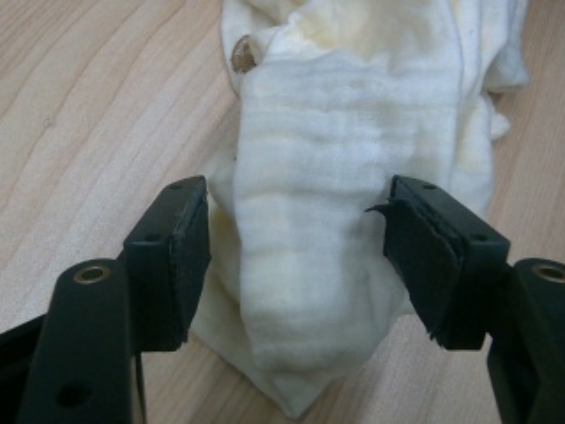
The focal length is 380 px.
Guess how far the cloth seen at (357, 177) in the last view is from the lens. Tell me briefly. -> Its depth is about 9.2 cm.
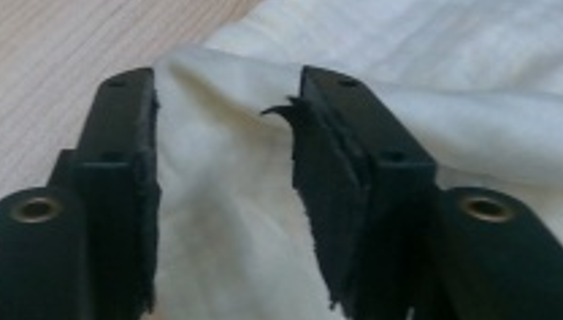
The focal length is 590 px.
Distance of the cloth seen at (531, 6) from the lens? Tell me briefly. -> It's roughly 19.6 cm from the lens.
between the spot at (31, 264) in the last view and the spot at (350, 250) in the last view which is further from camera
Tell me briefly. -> That would be the spot at (350, 250) in the last view.
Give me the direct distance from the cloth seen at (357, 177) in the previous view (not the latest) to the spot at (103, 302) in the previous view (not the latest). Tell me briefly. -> roughly 6.1 cm
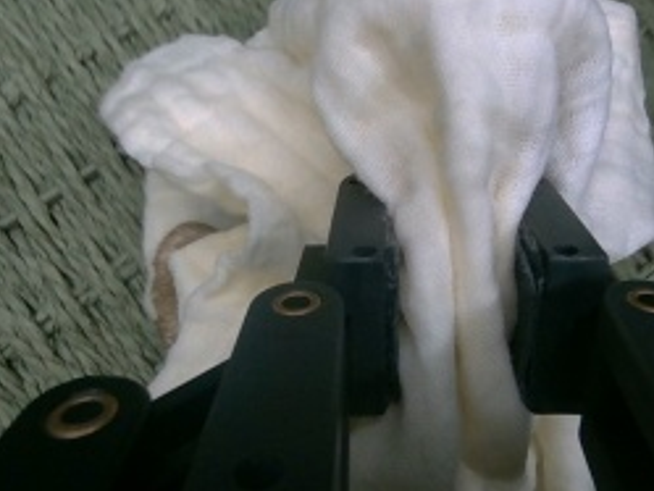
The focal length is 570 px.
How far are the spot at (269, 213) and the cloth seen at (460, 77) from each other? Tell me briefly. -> approx 4.0 cm
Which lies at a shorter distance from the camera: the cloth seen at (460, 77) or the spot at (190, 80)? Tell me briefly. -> Closer: the cloth seen at (460, 77)
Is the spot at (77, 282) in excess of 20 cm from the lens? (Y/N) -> N
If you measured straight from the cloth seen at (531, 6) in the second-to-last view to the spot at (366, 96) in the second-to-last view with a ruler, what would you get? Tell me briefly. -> Roughly 12.3 cm.
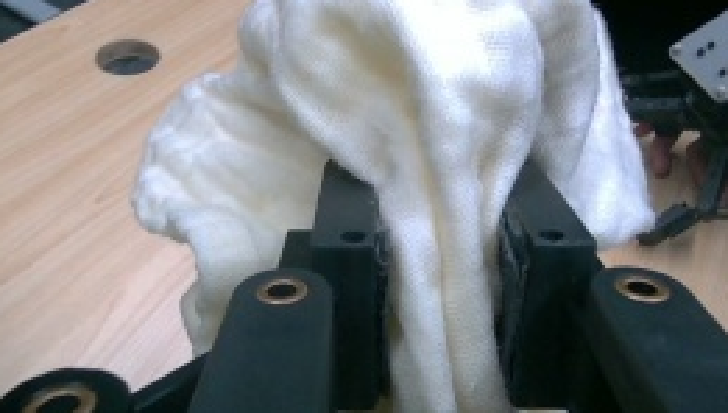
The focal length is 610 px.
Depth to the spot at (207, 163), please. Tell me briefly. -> It's about 11.2 cm away.
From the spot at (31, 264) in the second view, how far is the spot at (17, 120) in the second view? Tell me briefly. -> Roughly 10.3 cm in a straight line.
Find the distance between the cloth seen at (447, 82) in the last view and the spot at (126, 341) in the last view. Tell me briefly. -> Roughly 30.0 cm in a straight line.
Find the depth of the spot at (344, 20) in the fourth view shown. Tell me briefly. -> Somewhere near 9.4 cm.
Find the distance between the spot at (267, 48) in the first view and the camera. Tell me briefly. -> Around 10.2 cm.
